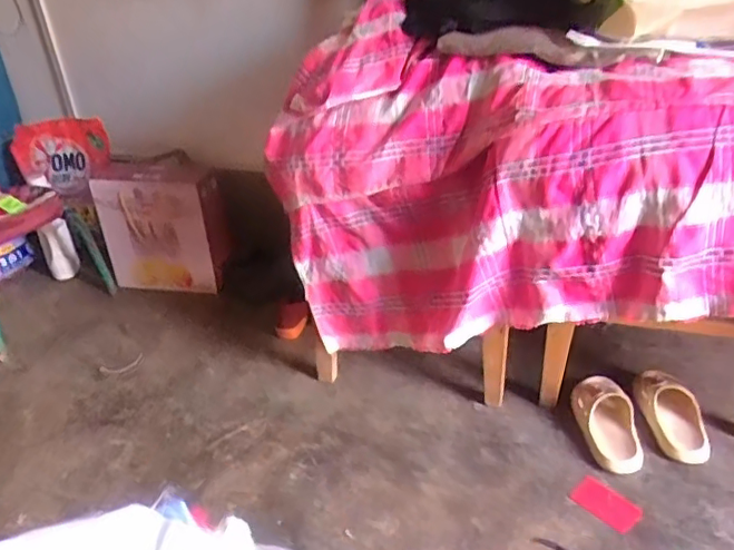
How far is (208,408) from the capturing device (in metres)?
1.26

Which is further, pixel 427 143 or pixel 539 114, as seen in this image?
pixel 427 143

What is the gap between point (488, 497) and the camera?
1.04 meters

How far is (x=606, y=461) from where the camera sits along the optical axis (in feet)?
3.49

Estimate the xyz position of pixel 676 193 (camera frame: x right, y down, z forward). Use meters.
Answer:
(0.411, -0.109, 0.838)

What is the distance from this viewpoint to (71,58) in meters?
1.80

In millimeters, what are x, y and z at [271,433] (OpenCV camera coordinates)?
(-177, 293, 1172)

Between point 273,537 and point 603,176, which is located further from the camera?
point 273,537

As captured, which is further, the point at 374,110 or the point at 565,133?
the point at 374,110

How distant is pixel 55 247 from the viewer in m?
1.66

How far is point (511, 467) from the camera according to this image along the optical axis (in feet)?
3.59

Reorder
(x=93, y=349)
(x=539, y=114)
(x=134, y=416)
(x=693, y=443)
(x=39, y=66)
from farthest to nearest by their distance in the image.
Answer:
(x=39, y=66) > (x=93, y=349) > (x=134, y=416) > (x=693, y=443) > (x=539, y=114)

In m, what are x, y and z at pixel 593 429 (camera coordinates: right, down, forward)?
(0.392, 0.267, 1.096)

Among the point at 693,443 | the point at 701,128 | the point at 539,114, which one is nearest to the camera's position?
the point at 701,128

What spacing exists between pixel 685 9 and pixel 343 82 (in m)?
0.52

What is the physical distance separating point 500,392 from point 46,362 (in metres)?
1.00

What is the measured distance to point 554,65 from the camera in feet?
3.15

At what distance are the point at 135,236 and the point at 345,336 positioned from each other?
67.5 cm

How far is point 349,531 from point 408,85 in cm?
70.8

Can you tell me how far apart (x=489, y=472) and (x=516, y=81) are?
64.5 centimetres

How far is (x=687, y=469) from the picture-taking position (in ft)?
3.49

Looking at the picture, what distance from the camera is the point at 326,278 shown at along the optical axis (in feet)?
3.80

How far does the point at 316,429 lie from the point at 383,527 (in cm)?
25.6
